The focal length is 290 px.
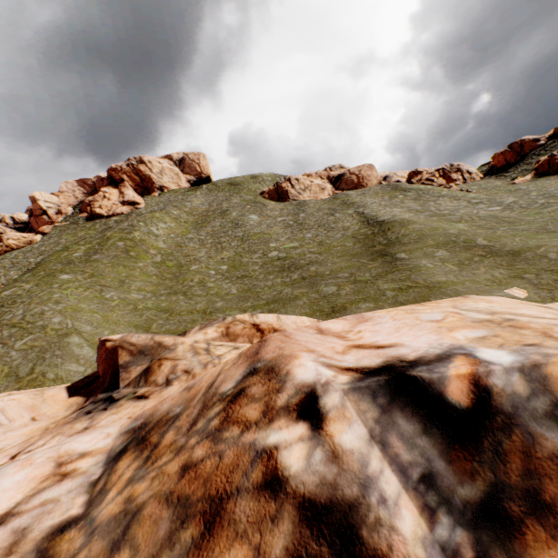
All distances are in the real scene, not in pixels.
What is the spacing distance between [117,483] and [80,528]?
17.1 inches

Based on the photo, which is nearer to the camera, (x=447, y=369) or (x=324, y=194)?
(x=447, y=369)

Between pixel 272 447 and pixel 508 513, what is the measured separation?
189 cm

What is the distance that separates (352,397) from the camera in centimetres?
272

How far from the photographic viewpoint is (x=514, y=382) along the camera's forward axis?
2.64m

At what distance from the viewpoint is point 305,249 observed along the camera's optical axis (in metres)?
31.8

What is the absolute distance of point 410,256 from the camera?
22.0 m

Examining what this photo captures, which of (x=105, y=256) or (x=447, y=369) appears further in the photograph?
(x=105, y=256)

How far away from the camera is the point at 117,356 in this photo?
511 inches

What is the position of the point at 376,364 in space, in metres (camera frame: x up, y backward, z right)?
(-0.94, -3.17, 1.07)

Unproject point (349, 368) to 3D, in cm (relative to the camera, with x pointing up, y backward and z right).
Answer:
(-98, -318, 78)

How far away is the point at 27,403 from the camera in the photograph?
1223 cm

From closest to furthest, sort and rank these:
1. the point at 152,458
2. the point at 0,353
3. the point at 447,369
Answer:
the point at 447,369
the point at 152,458
the point at 0,353

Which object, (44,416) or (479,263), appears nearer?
(44,416)

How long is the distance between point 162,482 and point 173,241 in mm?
40476

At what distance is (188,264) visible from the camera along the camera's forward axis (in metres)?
33.6

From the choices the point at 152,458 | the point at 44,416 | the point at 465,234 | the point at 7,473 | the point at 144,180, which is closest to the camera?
the point at 152,458

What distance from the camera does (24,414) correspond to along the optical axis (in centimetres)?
1183

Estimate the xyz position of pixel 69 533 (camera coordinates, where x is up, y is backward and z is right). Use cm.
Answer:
(-256, -297, -210)

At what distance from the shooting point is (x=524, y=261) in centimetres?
1739

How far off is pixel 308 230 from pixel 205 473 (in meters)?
37.3

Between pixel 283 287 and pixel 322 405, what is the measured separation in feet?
70.4

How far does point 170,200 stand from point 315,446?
72.9 metres
